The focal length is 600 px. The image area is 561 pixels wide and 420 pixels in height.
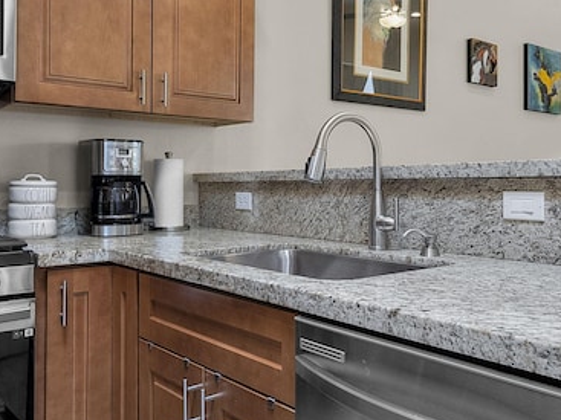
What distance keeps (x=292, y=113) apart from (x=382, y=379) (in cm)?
213

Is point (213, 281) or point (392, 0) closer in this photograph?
point (213, 281)

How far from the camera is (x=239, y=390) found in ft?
4.26

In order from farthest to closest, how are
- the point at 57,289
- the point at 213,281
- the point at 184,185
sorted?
1. the point at 184,185
2. the point at 57,289
3. the point at 213,281

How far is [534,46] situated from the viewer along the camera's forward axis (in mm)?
3881

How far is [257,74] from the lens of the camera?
2820 millimetres

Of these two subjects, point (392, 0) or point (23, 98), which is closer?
point (23, 98)

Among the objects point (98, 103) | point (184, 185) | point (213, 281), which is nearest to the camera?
point (213, 281)

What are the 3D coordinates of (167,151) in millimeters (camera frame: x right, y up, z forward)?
(-464, 243, 2600)

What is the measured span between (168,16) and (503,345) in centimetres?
184

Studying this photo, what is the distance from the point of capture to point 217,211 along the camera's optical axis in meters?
2.61

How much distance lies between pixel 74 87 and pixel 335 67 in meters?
1.36

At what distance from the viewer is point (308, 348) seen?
1088mm

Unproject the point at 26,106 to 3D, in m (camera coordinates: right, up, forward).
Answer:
(-0.83, 0.35, 2.12)

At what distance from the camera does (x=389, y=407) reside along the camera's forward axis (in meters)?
0.90

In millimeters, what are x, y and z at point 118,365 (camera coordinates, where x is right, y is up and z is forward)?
(-463, -452, 1833)

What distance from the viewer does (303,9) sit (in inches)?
114

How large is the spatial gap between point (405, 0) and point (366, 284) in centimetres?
247

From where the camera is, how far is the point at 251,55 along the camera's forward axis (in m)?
2.41

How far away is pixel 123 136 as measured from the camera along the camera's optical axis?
2.51m

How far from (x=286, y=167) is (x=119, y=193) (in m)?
0.95

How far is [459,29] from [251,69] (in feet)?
5.37
